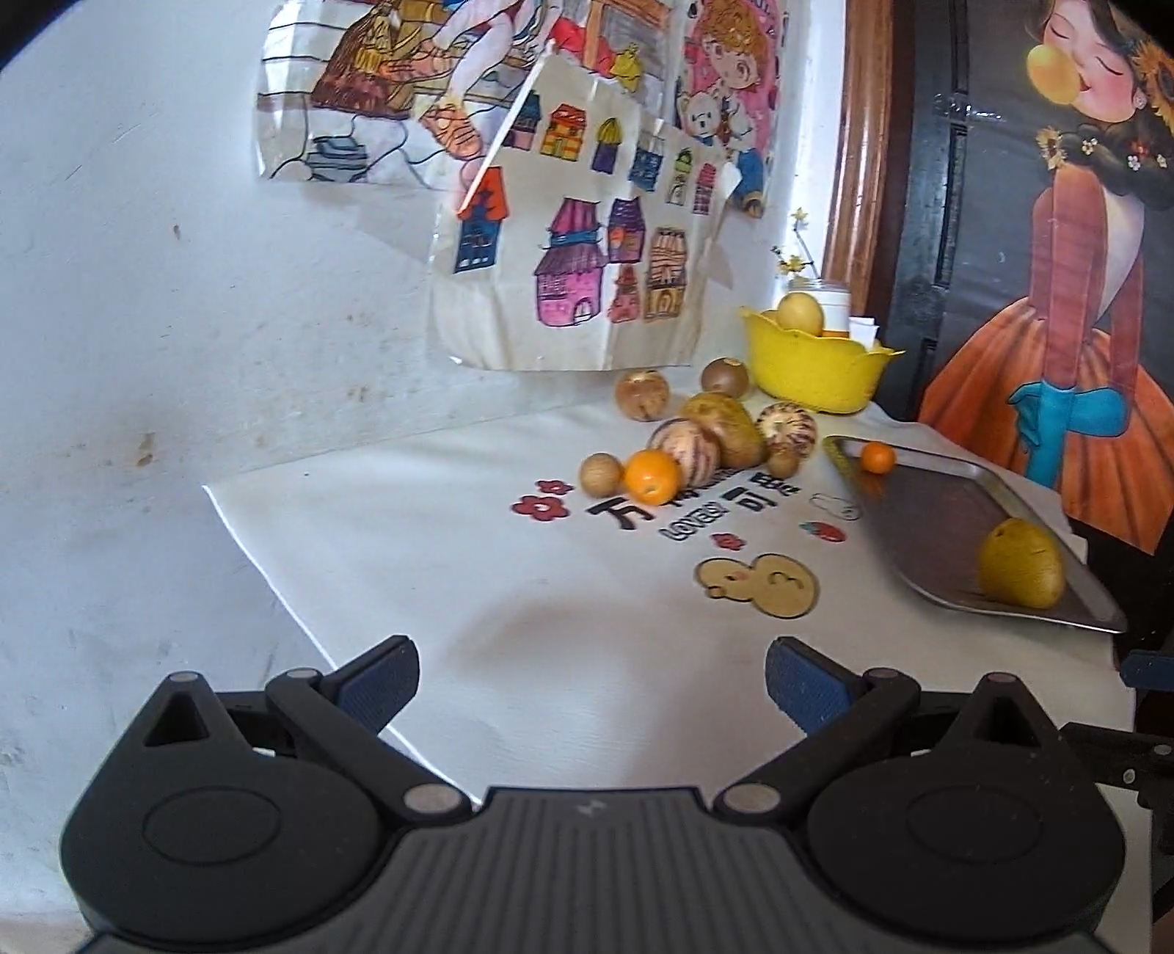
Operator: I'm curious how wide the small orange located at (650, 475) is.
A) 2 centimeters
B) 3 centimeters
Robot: B) 3 centimeters
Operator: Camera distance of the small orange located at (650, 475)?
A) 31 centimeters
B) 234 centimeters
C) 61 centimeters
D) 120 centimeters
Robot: A) 31 centimeters
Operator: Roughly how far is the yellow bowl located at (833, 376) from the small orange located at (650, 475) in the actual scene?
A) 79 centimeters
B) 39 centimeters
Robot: B) 39 centimeters
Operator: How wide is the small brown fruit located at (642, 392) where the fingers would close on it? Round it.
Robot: 5 centimeters
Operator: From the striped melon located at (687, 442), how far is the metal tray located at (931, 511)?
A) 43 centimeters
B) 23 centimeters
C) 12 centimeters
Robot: B) 23 centimeters
